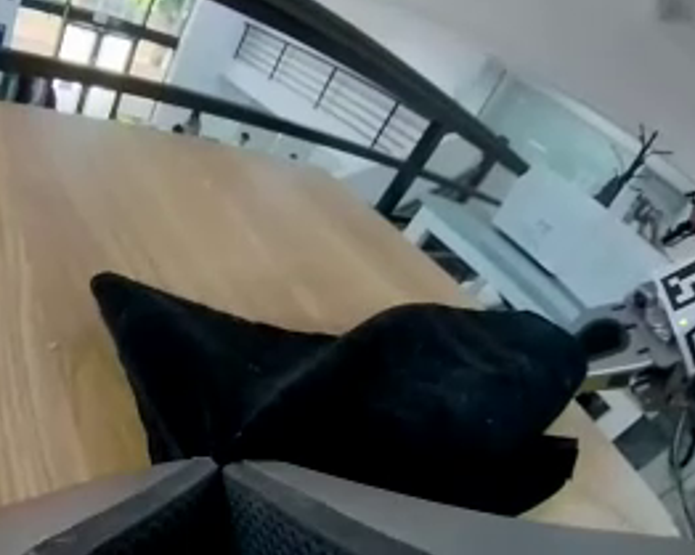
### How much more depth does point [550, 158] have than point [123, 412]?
Close to 5754 mm.

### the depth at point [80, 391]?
It's 156 mm away.

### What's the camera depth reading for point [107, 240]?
Roughly 256 mm.

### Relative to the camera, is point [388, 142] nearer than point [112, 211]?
no

